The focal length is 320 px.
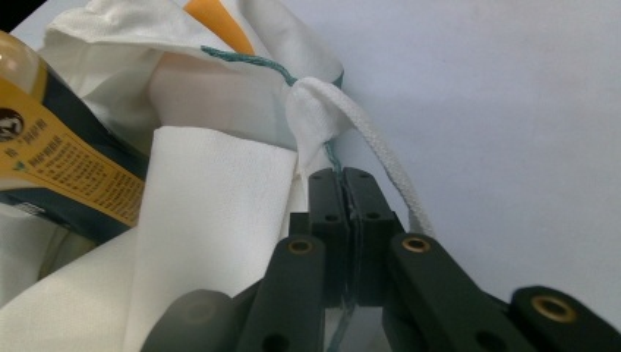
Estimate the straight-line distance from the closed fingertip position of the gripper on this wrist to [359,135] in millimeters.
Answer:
99

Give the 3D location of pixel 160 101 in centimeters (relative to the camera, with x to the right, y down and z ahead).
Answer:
(-8.3, -4.1, 17.6)

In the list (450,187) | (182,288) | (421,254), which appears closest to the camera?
(421,254)

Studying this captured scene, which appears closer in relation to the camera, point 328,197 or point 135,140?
point 328,197

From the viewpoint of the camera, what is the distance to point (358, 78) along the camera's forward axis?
0.23 meters

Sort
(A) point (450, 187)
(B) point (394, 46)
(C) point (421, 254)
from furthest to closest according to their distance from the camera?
1. (B) point (394, 46)
2. (A) point (450, 187)
3. (C) point (421, 254)

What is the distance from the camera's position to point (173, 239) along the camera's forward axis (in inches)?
5.48

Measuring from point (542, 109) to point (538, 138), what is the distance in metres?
0.02

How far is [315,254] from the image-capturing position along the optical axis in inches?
2.68

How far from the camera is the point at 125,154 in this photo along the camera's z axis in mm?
152

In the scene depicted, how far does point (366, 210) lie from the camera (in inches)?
3.19

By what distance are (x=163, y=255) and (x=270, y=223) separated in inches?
1.91

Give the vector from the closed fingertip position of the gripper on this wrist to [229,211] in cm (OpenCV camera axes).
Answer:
(-4.6, 1.0, 3.2)

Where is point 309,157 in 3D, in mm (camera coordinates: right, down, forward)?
(0, -7, 126)

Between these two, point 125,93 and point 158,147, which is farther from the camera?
point 125,93

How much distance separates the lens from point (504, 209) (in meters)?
0.16

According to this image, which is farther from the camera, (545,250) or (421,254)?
(545,250)

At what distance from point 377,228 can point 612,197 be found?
5.73 inches

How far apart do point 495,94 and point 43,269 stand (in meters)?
0.28

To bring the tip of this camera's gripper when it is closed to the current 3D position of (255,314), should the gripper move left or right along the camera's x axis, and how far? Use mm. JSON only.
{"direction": "left", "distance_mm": 18}

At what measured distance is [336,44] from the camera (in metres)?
0.26

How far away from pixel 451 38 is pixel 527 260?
161 mm

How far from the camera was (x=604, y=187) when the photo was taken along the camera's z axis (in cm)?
15.2

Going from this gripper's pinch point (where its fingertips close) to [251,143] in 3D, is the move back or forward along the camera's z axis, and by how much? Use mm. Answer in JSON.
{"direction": "forward", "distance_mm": 45}

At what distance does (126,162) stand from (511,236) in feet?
0.62

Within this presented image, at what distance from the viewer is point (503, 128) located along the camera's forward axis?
18.2cm

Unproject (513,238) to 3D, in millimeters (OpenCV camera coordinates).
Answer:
(97, 30, 151)
